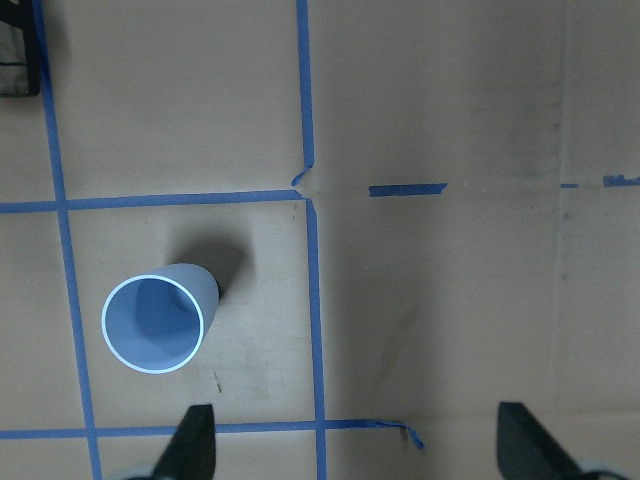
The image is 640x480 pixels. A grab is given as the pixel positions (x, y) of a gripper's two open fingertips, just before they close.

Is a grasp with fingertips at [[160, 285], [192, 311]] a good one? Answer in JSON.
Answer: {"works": false, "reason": "too_narrow"}

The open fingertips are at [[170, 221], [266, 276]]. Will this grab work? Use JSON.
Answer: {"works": false, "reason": "misses"}

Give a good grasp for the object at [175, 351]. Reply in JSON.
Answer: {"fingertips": [[125, 275], [201, 351]]}

